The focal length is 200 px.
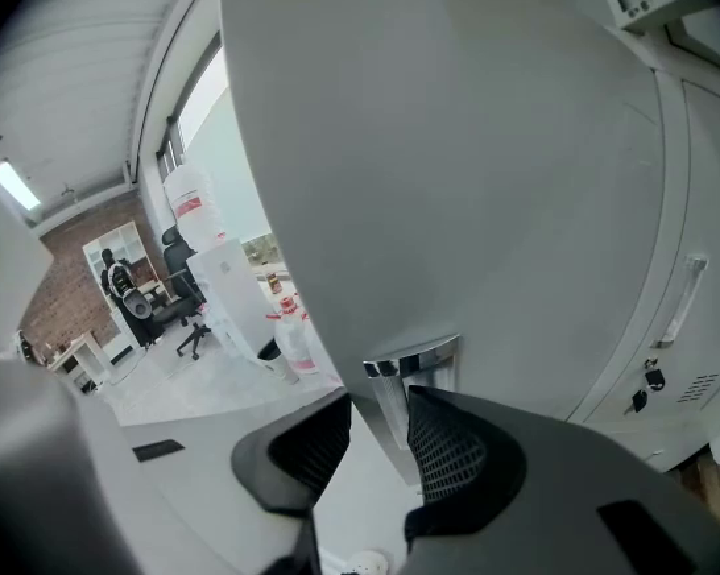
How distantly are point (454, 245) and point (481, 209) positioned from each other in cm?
1.8

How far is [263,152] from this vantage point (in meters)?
0.063

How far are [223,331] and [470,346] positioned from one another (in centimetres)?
170.7

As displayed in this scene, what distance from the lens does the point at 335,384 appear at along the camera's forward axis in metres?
0.871

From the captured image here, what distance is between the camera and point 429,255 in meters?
0.072

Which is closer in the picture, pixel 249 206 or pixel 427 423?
pixel 427 423

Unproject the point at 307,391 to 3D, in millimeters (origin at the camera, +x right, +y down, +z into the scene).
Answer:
(-300, 578, 1038)

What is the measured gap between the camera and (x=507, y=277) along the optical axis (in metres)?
0.072

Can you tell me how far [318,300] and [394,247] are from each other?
0.037 metres

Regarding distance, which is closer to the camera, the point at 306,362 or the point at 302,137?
the point at 302,137

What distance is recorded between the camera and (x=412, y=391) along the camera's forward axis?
0.090 metres

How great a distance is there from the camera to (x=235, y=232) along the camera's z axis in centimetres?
181.0

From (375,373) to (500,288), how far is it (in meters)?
0.071

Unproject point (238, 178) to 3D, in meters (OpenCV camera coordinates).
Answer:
(-1.016, -0.888, 1.411)

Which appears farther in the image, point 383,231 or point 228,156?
point 228,156

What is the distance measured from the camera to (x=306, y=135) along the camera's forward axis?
6.1cm

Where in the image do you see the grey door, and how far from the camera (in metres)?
(463, 152), 0.058 metres

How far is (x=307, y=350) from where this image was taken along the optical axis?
0.843 metres
